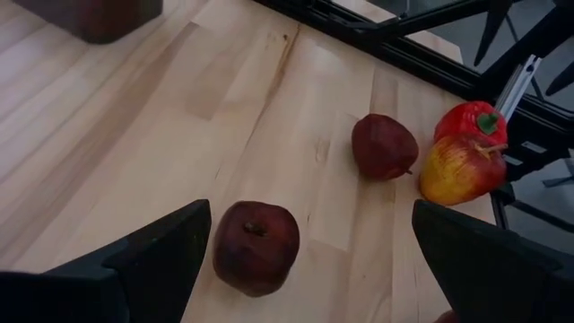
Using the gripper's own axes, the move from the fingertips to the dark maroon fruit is 1.2 inches to the left, 2.6 inches down and 2.3 inches forward.
